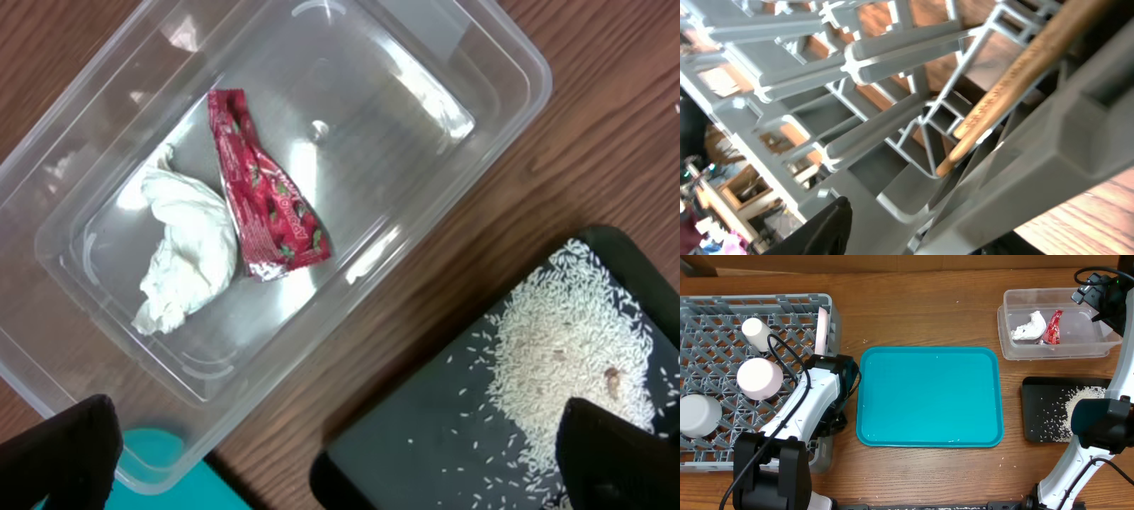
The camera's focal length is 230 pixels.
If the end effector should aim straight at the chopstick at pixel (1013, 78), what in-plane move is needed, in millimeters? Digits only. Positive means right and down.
52, -45

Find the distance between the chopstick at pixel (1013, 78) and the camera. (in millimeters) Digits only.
111

